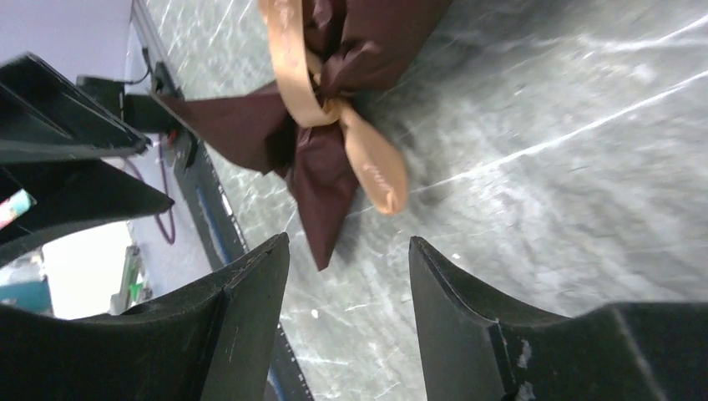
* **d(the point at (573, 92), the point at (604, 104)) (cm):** 1.5
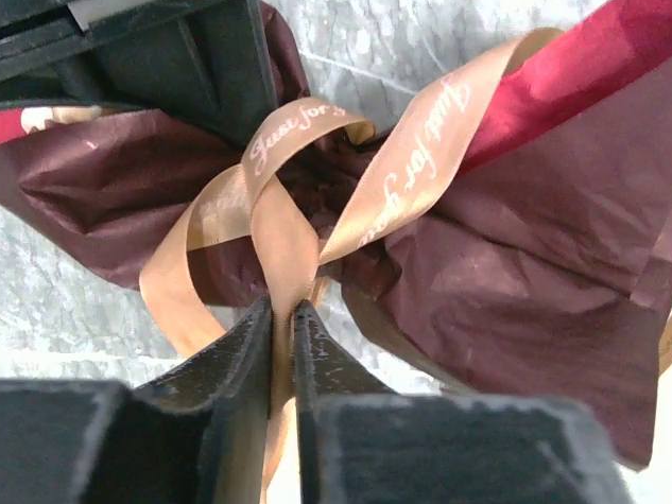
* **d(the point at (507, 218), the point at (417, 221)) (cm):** 2.9
